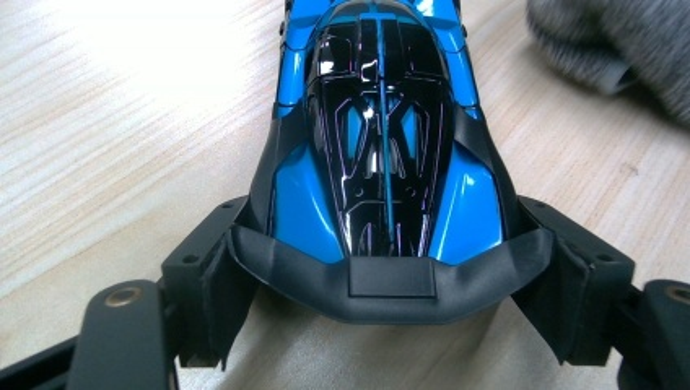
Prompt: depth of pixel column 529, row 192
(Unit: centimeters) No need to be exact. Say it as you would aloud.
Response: twelve centimetres

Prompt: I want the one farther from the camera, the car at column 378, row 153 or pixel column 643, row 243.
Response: pixel column 643, row 243

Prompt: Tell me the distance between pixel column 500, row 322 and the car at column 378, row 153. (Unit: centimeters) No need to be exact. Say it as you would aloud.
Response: six centimetres

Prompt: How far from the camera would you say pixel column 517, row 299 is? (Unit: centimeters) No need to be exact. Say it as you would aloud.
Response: nine centimetres

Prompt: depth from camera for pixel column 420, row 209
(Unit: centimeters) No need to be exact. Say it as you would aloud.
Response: eight centimetres

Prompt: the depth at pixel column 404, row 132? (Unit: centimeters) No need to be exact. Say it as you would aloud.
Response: eight centimetres

